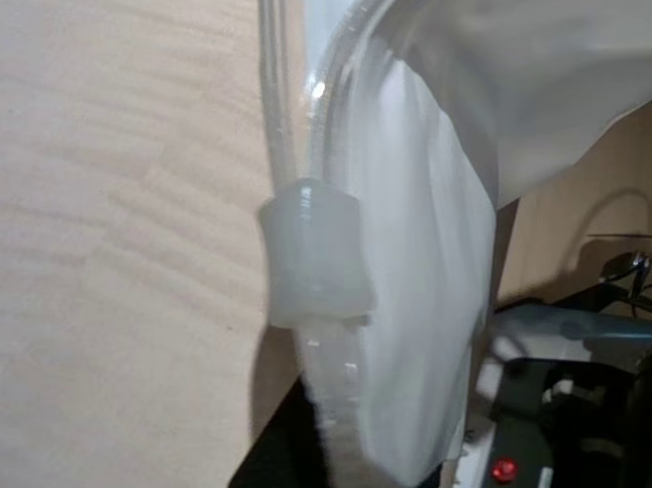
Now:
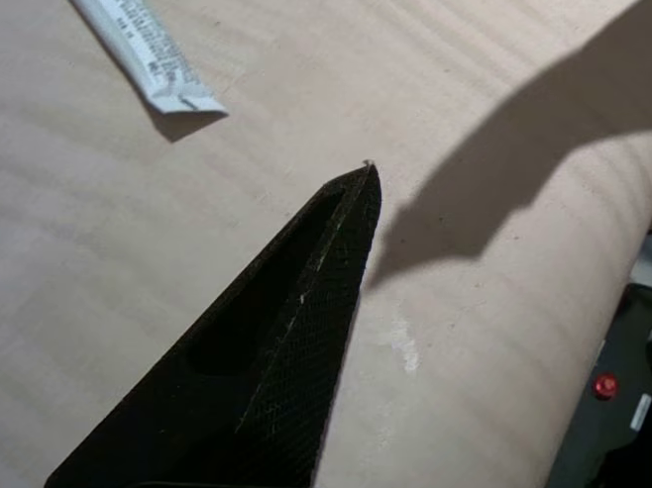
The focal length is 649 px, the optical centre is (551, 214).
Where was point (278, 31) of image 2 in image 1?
[31, 335]
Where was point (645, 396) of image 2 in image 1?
[545, 469]
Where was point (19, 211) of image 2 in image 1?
out of view
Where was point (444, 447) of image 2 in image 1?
out of view
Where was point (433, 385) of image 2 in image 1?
out of view
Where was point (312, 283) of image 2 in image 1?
on the gripper
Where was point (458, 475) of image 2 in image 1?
out of view
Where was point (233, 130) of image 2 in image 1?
out of view
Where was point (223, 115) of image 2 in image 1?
out of view
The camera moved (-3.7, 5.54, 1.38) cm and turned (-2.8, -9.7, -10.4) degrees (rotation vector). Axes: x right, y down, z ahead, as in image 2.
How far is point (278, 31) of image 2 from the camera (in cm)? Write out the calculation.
Match in image 1: (31, 335)
Lens distortion: too large to triangulate
Estimated depth ≈ 19.2 cm
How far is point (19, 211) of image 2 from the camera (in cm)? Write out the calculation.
Match in image 1: out of view, so can't triangulate
Estimated depth ≈ 15.1 cm
